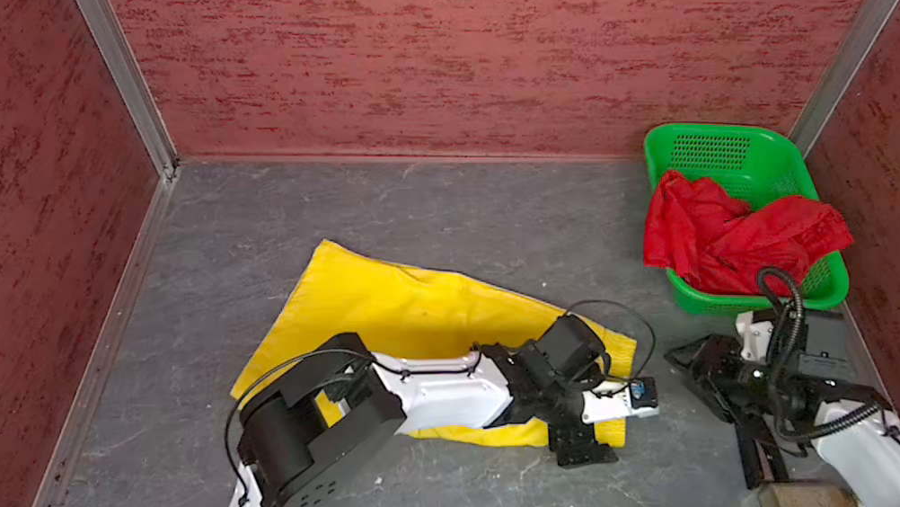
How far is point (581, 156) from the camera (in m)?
1.267
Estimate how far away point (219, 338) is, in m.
0.995
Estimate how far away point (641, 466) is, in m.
0.876
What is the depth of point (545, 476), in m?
0.867
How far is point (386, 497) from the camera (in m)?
0.848
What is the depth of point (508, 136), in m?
1.224
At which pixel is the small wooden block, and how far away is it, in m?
(782, 504), 0.800 m
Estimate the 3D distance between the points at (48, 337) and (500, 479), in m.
0.658
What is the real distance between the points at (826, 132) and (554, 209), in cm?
50.9
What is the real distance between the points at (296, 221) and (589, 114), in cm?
56.4
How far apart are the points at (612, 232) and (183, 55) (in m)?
0.794
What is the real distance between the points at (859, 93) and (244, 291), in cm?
106.0
